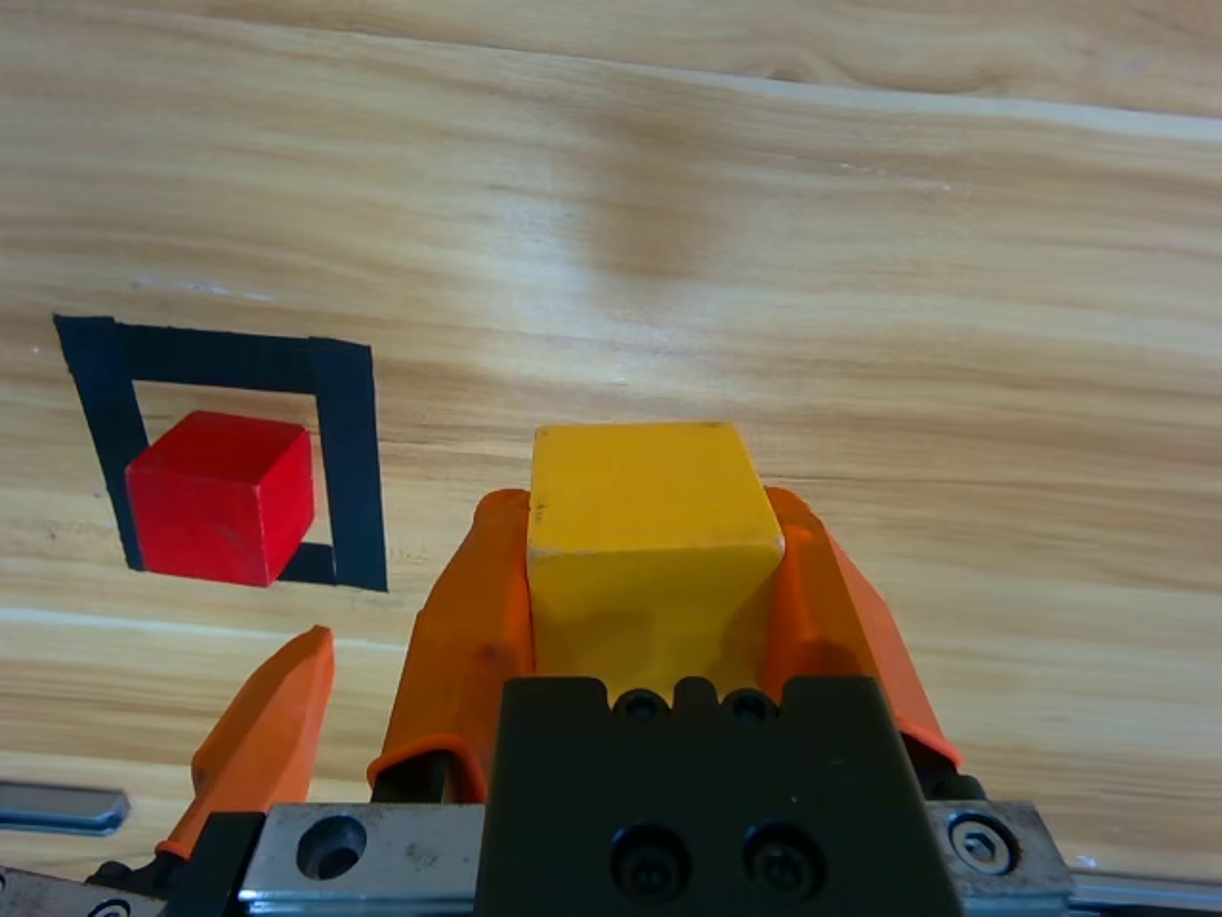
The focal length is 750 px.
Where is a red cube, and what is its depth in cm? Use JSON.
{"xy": [220, 497], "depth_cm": 22.2}
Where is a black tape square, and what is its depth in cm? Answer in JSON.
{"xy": [346, 440], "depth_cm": 25.8}
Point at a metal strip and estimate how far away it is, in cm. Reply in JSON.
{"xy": [58, 805], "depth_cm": 35.5}
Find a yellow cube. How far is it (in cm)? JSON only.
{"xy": [648, 537], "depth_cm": 11.6}
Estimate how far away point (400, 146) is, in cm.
20.9
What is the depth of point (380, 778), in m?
0.088
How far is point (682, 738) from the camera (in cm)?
7.5
